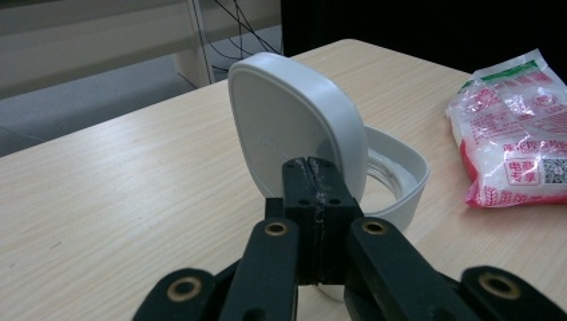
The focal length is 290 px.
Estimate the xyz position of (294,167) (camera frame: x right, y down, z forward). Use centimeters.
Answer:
(0.4, 0.3, 11.5)

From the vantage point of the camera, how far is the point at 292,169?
0.112m

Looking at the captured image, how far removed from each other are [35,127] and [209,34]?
1.104 m

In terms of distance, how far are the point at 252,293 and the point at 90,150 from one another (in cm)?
40.4

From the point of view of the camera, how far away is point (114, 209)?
0.293m

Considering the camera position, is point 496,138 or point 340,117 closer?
point 340,117

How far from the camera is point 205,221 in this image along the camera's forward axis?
27.7 cm

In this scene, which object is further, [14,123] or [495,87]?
[14,123]

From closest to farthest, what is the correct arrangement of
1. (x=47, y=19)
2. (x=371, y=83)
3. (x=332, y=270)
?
(x=332, y=270) < (x=371, y=83) < (x=47, y=19)

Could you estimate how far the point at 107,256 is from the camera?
0.826 ft

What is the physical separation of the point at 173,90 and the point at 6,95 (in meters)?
0.842

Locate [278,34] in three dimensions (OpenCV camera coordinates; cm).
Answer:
(-3.0, -79.2, 181.2)

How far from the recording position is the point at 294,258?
62mm

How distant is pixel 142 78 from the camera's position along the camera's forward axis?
2082 millimetres

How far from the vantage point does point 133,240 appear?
26.4 centimetres

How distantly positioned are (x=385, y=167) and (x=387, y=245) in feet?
0.457

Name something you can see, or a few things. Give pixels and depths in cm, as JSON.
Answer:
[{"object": "lid", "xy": [281, 114], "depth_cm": 14.0}]

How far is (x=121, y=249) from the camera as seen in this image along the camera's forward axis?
25.7 centimetres
